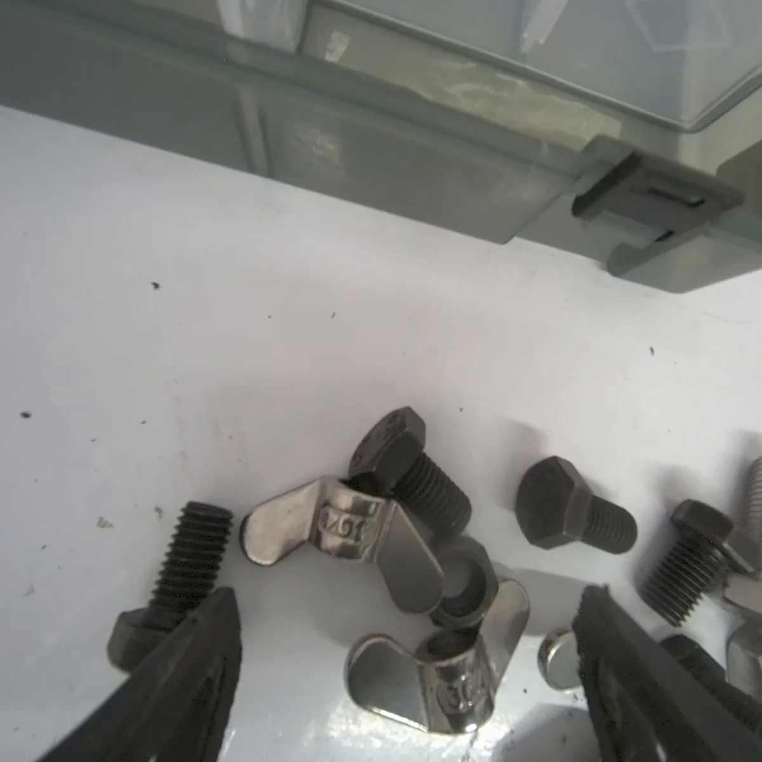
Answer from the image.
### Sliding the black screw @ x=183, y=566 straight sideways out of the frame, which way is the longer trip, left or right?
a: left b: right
b

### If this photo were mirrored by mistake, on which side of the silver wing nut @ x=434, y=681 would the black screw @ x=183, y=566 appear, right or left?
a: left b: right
b

